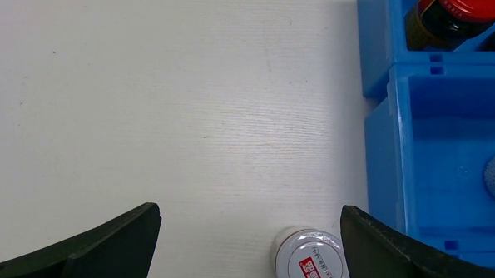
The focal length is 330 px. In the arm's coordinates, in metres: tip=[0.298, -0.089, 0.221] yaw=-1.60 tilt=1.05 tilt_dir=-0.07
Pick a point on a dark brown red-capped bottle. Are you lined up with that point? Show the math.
Dark brown red-capped bottle: at (459, 5)
Where the gripper would land if it went straight down: (244, 222)
Offset right in the picture ≈ 0.162 m
Offset up in the picture ≈ 0.163 m
Picture right, in the arm's axes = (cos(yaw), sin(yaw)) = (cos(-1.60), sin(-1.60)) = (-0.029, -1.000)
Picture up, in the arm's axes = (-sin(yaw), cos(yaw)) = (1.000, -0.029)
Move = offset right · picture right + offset up · picture up = 0.162 · (-0.029, -1.000) + 0.163 · (1.000, -0.029) = (0.158, -0.167) m
Target = tip + move = (0.298, -0.089) + (0.158, -0.167) = (0.456, -0.256) m
Length of the move = √(0.158² + (-0.167)²) = 0.230 m
Lined up (within 0.02 m)? 0.230 ≥ 0.02, so no
